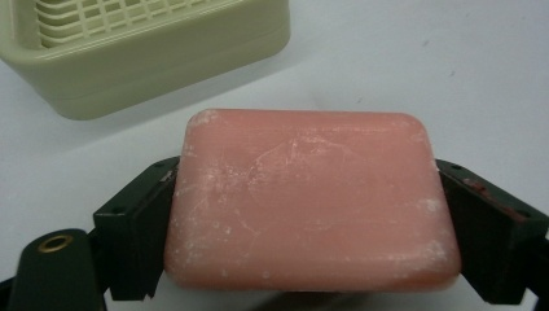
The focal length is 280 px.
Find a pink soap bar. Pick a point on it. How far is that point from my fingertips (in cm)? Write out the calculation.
Where the fingertips would meet: at (298, 174), depth: about 11.4 cm
Pink soap bar: at (310, 209), depth: about 6.7 cm
Forward = object depth - fingertip depth = 6.7 - 11.4 = -4.7 cm
Right of the fingertips: about -0.1 cm
Down from the fingertips: about 0.5 cm
Distance = sqrt(forward^2 + right^2 + down^2) = sqrt((-4.7)^2 + (-0.1)^2 + 0.5^2) = 4.7 cm
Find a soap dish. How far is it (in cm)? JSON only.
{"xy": [104, 53], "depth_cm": 10.7}
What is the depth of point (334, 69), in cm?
14.1
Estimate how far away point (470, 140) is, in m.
0.12
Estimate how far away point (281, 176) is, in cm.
7.0
